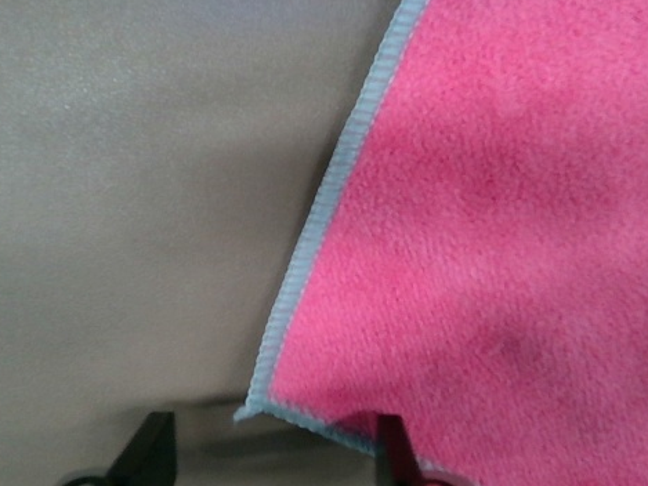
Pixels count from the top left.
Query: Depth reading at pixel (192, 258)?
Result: I'd say 0.147 meters.
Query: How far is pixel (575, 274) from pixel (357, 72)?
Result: roughly 0.081 meters
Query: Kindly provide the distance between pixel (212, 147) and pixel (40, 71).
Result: roughly 0.048 meters
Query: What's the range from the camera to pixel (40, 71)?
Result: It's about 0.136 meters away.
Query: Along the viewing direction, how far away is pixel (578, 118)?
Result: That's 0.141 meters.
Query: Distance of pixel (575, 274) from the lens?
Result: Roughly 0.149 meters.
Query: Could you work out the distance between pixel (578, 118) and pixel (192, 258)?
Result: About 0.110 meters.
